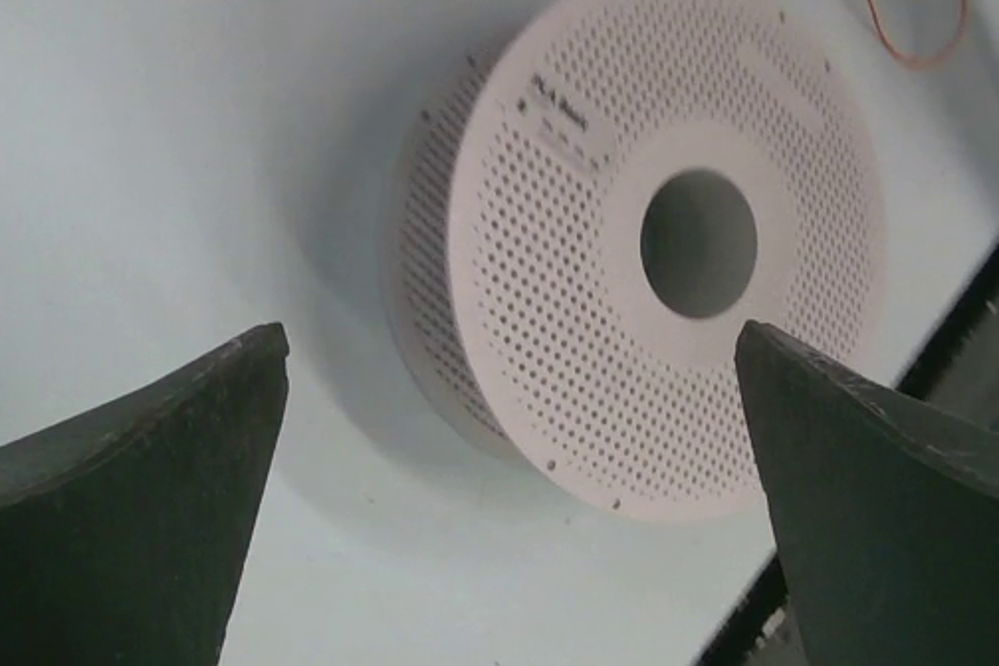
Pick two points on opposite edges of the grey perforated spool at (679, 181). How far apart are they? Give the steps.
Actual size: about 20.4 cm
Edge pixels: (482, 445), (794, 28)
Size in the image = sqrt((794 - 482)^2 + (445 - 28)^2) = 521 px
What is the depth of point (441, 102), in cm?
30.2
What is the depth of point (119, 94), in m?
0.249
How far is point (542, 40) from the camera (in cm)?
24.9
